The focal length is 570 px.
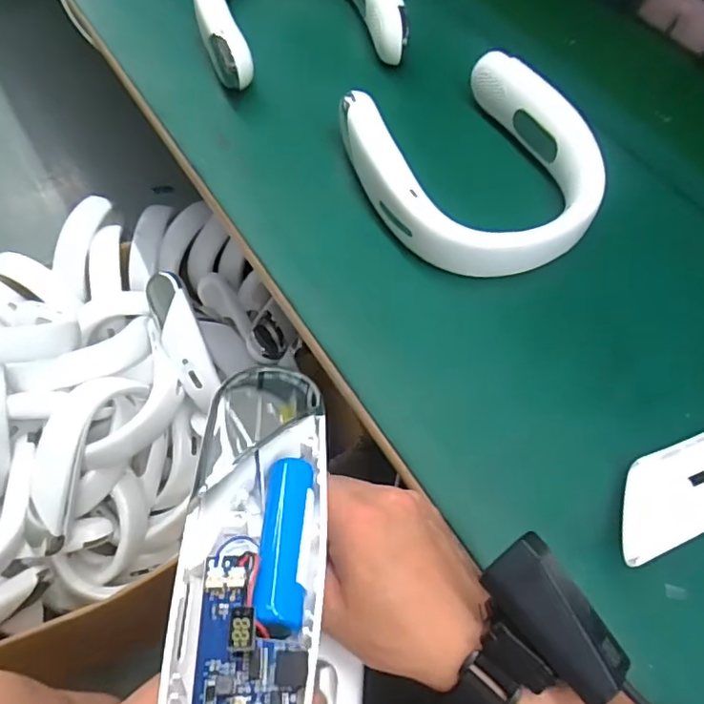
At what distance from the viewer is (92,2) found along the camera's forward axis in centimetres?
61.0

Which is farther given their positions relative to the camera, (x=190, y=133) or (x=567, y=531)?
(x=190, y=133)

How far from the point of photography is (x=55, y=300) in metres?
0.829

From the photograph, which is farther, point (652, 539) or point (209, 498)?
point (652, 539)

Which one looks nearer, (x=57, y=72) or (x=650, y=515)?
(x=650, y=515)

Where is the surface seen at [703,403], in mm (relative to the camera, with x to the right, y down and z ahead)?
(246, 36, 398)

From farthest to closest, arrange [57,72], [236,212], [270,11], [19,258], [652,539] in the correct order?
[57,72] > [19,258] > [270,11] > [236,212] > [652,539]

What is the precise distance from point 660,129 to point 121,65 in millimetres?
523

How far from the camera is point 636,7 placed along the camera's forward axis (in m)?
1.437

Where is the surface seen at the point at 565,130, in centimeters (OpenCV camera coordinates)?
(17.4, -18.1, 46.4)

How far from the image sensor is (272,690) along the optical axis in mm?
180

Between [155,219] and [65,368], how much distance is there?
278 millimetres

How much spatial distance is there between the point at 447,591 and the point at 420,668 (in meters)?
0.037

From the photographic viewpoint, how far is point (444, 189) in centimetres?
57.0

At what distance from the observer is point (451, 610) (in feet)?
0.929

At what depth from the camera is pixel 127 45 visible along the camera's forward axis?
583mm

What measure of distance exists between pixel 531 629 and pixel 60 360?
670 millimetres

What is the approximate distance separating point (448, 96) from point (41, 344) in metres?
0.542

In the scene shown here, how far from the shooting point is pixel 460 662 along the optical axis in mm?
271

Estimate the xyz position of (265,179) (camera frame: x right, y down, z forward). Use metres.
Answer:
(-0.078, -0.155, 0.511)

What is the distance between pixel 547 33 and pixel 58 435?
70.5 centimetres

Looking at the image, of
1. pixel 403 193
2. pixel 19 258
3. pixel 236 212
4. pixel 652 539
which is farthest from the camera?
pixel 19 258

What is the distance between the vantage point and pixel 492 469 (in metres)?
0.378
